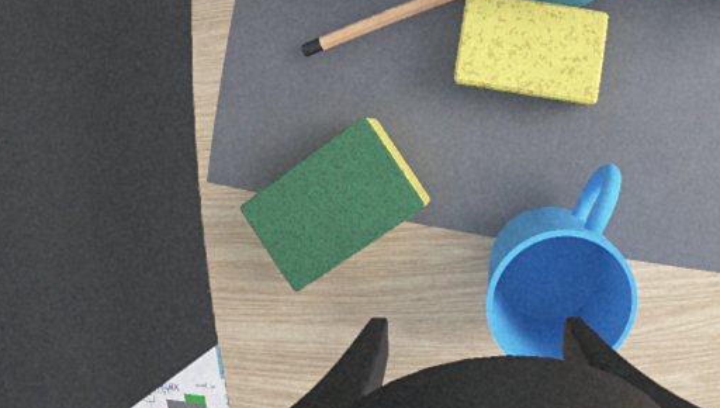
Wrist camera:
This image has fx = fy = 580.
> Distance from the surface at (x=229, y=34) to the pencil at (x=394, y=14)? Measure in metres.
0.121 m or so.
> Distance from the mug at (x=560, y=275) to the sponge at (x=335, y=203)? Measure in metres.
0.151 m or so.
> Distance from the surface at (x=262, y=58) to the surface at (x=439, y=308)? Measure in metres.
0.210 m or so.
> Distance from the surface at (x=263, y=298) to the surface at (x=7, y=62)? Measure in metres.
0.343 m or so.
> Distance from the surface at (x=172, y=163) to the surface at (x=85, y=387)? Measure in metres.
0.336 m or so.
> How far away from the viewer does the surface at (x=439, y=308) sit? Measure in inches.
I'd say 15.0 in.
